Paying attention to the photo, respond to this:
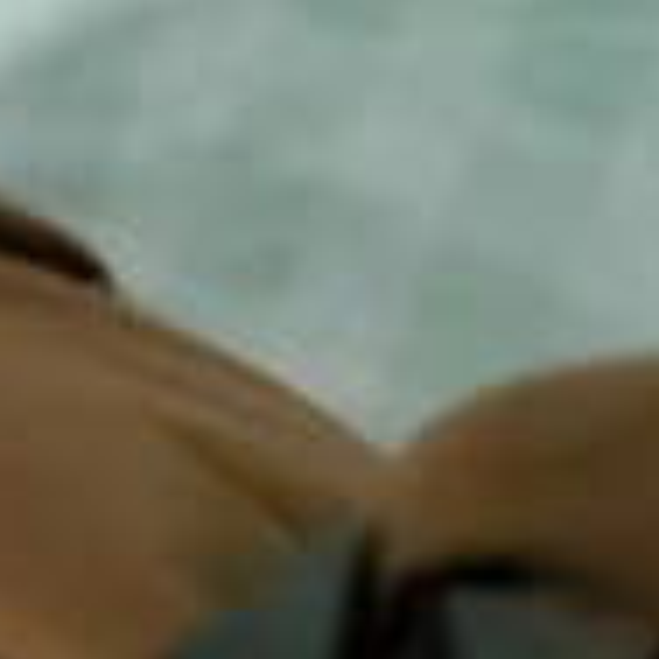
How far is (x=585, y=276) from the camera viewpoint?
40.7cm

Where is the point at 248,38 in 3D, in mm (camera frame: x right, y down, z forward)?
(-24, -86, 471)

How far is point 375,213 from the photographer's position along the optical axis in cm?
44.3

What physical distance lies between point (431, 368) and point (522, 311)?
0.031m

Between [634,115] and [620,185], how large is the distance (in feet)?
0.059

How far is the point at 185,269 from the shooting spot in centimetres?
48.0

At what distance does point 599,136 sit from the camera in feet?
1.334

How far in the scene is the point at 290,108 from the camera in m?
0.462

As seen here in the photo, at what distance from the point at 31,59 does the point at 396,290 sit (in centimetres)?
16.1

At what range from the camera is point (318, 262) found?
45.3 cm

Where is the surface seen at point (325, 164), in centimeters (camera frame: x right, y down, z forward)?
(-0.1, -4.7, 45.4)

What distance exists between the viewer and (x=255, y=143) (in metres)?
0.468

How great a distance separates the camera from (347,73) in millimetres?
451

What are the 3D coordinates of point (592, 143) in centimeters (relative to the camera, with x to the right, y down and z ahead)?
(6.7, -4.8, 40.8)

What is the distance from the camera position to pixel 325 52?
456 mm
